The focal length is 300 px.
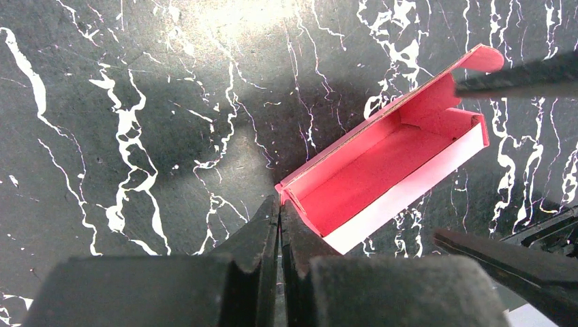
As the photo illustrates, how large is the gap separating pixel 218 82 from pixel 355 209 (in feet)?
0.411

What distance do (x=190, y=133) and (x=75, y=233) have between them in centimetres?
10.8

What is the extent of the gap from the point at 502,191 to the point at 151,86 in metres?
0.366

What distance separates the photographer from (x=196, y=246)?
9.33 inches

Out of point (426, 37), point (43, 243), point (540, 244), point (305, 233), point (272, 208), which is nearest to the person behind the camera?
point (305, 233)

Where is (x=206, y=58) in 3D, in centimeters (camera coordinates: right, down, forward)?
(-5.2, -7.3, 19.7)

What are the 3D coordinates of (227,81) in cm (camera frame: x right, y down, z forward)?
(-3.9, -5.9, 20.6)

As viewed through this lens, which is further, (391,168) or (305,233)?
(391,168)

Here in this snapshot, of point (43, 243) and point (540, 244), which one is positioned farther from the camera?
point (540, 244)

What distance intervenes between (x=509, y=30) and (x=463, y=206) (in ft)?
0.573

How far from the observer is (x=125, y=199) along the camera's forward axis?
0.687 ft

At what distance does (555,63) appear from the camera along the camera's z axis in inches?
3.60

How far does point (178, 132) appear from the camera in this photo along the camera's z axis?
20.7cm

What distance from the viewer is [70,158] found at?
19.1 cm

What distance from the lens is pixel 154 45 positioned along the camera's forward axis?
0.186 metres

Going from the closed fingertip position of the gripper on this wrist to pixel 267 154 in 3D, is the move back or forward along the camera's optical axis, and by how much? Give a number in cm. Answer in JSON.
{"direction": "forward", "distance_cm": 8.1}

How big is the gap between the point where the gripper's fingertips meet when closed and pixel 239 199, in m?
0.093

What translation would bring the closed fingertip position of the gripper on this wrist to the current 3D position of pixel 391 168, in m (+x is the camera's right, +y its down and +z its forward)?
(0.075, -0.016, 0.048)

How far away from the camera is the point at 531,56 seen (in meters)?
0.281

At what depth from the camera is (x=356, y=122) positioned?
245 millimetres

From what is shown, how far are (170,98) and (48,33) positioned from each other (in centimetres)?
7.3

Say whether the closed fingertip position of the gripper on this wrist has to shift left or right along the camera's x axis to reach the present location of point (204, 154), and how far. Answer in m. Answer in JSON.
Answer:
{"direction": "left", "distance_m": 0.056}

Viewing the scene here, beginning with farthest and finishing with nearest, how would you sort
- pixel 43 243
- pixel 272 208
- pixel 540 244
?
pixel 540 244, pixel 43 243, pixel 272 208

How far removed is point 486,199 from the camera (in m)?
0.323

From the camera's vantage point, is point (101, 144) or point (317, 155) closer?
point (101, 144)

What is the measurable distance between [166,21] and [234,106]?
6.8 centimetres

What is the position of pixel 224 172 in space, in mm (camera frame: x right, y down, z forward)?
(-45, 4, 225)
